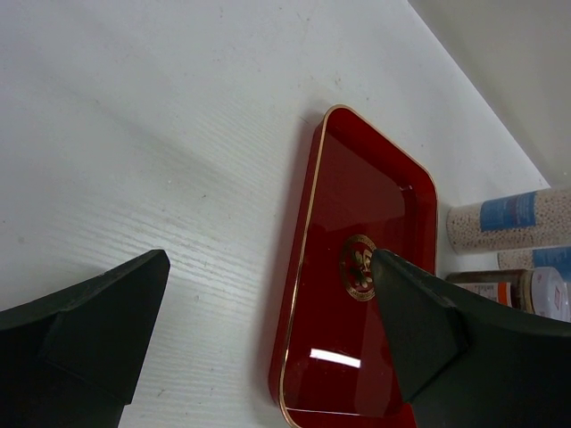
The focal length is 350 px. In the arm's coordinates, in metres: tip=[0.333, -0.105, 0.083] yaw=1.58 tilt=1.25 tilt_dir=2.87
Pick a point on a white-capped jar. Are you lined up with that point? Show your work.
White-capped jar: pixel (533, 218)
Where the gripper would land if lowered vertically: (194, 272)
Error right in the image: about 0.299 m
Error up in the image: about 0.062 m
Image right, in the arm's axes = (cos(yaw), sin(yaw)) = (cos(1.58), sin(1.58)) = (-0.009, 1.000)
Image up, in the arm's axes = (-sin(yaw), cos(yaw)) = (-1.000, -0.009)
Move = error right * image right + error up * image up = 0.299 * (-0.009, 1.000) + 0.062 * (-1.000, -0.009) = (-0.065, 0.298) m
New position = tip + move = (0.333, -0.105) + (-0.065, 0.298) = (0.268, 0.193) m
Length of the move = sqrt((-0.065)^2 + 0.298^2) = 0.305 m
Lined up (within 0.02 m)? 0.305 >= 0.02, so no
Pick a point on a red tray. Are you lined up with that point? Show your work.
Red tray: pixel (368, 198)
Where the gripper would land if lowered vertically: (194, 272)
Error right in the image: about 0.160 m
Error up in the image: about 0.077 m
Image right, in the arm's axes = (cos(yaw), sin(yaw)) = (cos(1.58), sin(1.58)) = (-0.009, 1.000)
Image up, in the arm's axes = (-sin(yaw), cos(yaw)) = (-1.000, -0.009)
Move = error right * image right + error up * image up = 0.160 * (-0.009, 1.000) + 0.077 * (-1.000, -0.009) = (-0.078, 0.159) m
New position = tip + move = (0.333, -0.105) + (-0.078, 0.159) = (0.255, 0.054) m
Length of the move = sqrt((-0.078)^2 + 0.159^2) = 0.177 m
Lined up (within 0.02 m)? 0.177 >= 0.02, so no
